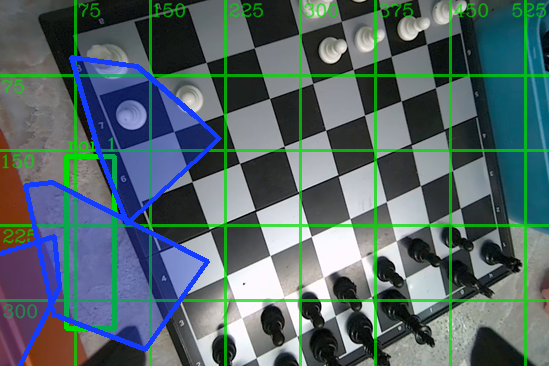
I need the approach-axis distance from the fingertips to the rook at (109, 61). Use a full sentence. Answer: Measured along the approach axis, the fingertips are short of the rook at (109, 61) by 112 millimeters.
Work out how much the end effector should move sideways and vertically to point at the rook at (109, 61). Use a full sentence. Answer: To aim the arm at the rook at (109, 61), jog it 97 millimeters left and 47 millimeters up.
